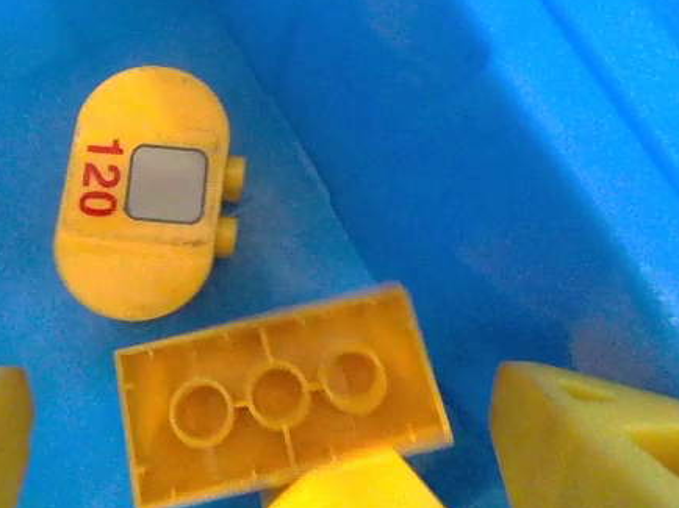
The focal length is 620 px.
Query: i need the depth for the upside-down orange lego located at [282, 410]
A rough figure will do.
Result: 120 millimeters.
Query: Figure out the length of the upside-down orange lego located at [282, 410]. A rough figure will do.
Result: 61 millimeters.
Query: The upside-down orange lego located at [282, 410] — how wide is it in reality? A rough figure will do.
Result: 31 millimeters.
